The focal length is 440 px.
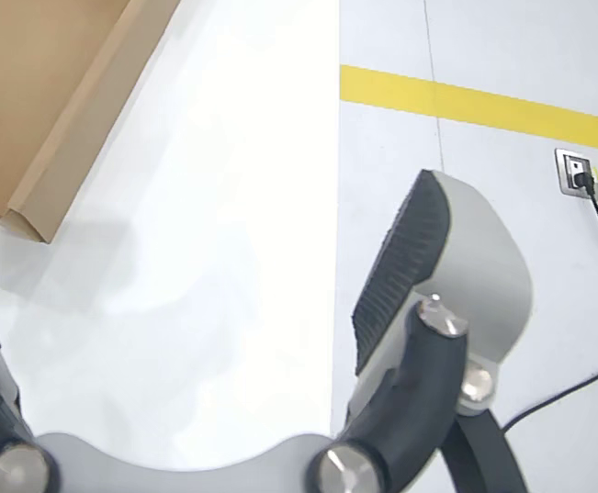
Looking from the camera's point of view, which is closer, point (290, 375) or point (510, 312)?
point (510, 312)

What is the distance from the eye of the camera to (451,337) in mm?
83

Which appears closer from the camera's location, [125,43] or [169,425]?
[125,43]

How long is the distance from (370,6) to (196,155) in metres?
0.781

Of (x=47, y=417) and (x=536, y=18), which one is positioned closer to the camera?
(x=47, y=417)

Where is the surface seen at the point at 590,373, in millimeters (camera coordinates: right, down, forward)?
(495, 212, 904)

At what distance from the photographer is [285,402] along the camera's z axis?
0.243 meters

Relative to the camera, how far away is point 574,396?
89.1cm

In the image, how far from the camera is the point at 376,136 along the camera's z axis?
0.827 meters

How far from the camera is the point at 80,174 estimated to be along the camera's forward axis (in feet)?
0.669

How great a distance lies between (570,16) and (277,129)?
1.082m

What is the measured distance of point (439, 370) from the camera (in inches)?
3.15

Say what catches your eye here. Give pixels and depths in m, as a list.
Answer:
- cabled socket [573, 166]: 0.958 m

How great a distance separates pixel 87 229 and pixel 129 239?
2.3 centimetres

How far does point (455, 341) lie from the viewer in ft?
0.273

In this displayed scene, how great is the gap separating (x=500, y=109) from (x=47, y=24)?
901 millimetres

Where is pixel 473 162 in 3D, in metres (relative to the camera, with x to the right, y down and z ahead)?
(0.324, -0.157, 0.886)

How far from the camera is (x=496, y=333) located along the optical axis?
91 mm
